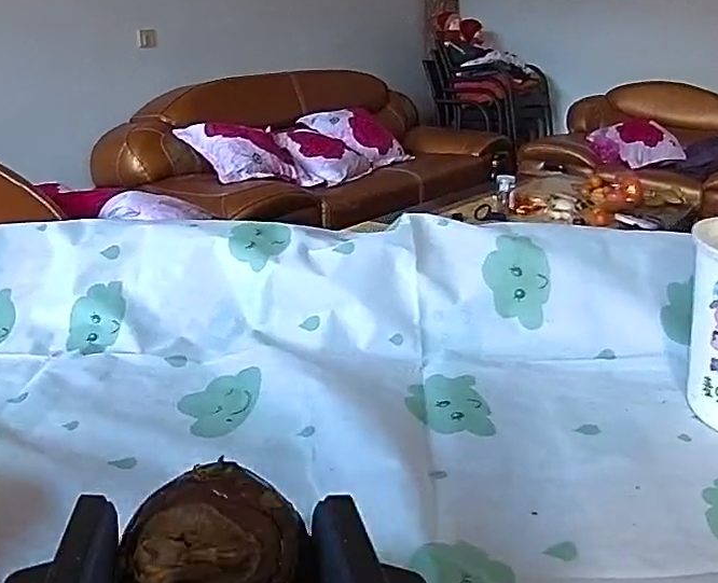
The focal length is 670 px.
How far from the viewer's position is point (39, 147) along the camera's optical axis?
2.50 m

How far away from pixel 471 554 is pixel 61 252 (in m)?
0.38

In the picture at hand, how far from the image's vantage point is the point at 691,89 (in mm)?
3454

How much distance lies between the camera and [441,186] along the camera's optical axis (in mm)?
3131

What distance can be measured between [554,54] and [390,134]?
5.146ft

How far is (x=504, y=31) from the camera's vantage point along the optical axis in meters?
4.34

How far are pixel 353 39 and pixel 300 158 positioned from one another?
5.138 ft

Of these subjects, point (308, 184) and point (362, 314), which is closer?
point (362, 314)

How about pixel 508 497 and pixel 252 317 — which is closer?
pixel 508 497

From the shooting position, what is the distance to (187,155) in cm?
259.4

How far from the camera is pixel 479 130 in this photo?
159.14 inches

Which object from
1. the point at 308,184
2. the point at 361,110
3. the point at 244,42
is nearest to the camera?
the point at 308,184

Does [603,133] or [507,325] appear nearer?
[507,325]

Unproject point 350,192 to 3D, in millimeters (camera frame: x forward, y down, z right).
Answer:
(2720, -407, -26)

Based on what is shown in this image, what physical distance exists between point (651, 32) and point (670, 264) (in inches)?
159.85

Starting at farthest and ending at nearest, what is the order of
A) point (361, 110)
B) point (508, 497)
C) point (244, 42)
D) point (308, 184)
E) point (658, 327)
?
point (361, 110) → point (244, 42) → point (308, 184) → point (658, 327) → point (508, 497)

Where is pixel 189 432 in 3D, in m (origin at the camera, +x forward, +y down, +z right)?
(0.322, 0.072, -0.085)

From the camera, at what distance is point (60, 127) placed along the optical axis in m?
2.57

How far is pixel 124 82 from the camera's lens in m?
2.78

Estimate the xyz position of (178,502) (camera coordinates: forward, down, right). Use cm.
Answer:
(11.1, 3.8, -3.1)

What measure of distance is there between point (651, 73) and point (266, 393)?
4.23 m

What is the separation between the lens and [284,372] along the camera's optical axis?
0.37 metres

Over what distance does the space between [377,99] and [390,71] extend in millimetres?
641
